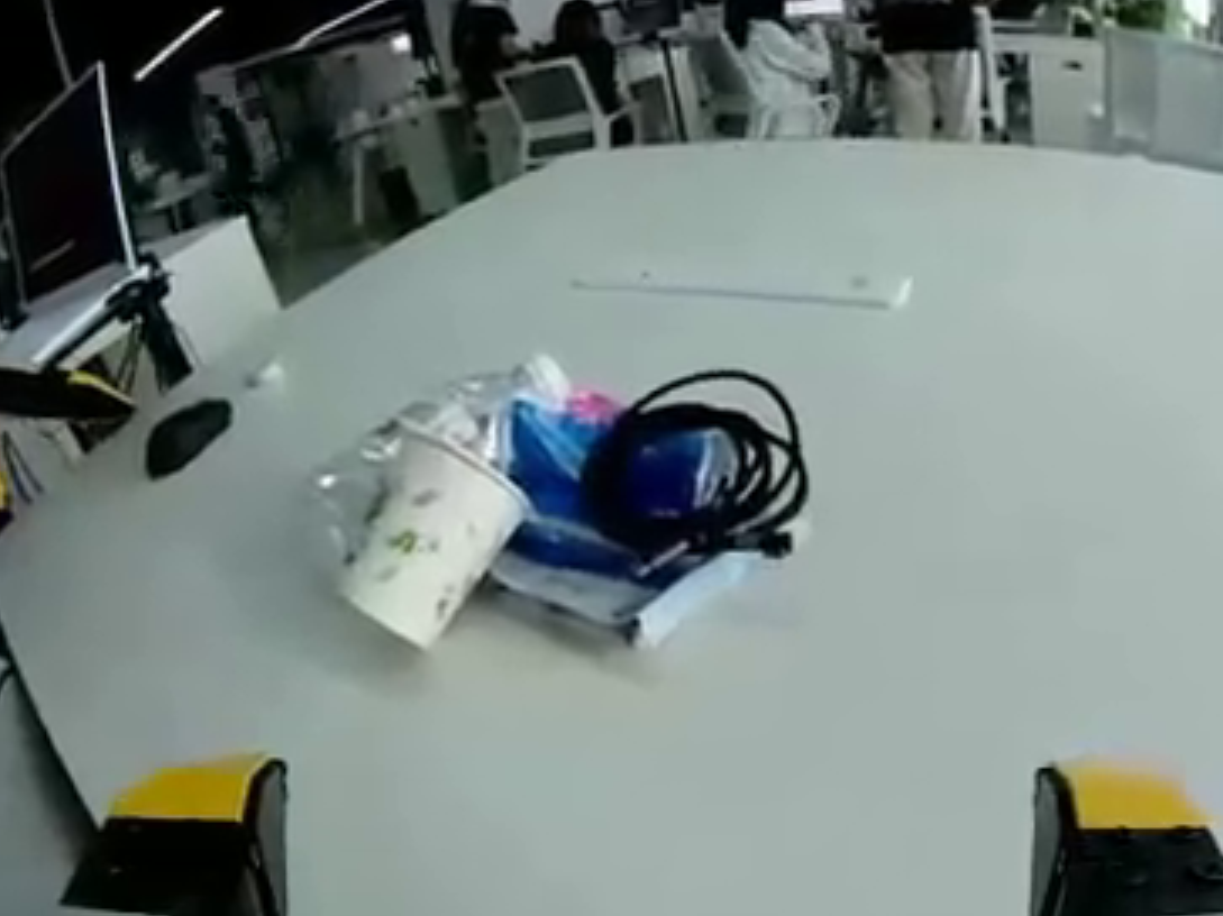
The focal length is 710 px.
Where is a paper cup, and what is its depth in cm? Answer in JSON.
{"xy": [446, 513], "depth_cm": 29.2}
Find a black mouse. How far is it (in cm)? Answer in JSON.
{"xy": [176, 442], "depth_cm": 52.5}
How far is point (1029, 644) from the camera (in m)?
0.25
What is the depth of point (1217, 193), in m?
0.63
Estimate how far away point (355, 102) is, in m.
4.69
